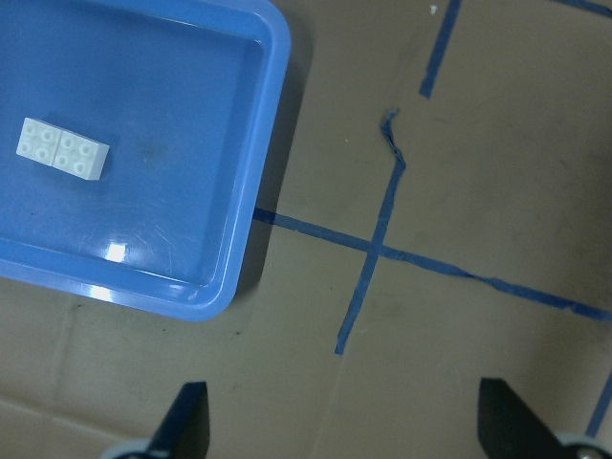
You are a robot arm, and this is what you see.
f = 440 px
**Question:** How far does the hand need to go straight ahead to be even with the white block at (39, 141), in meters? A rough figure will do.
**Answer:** 0.22

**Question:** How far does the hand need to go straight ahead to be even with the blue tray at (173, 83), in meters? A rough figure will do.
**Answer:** 0.23

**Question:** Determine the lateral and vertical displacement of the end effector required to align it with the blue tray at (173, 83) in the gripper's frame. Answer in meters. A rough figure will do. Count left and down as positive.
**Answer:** (0.13, -0.16)

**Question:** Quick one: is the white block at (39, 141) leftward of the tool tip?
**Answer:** Yes.

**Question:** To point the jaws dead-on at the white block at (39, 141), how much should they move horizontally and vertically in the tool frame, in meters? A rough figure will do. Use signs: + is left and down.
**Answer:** (0.24, -0.11)

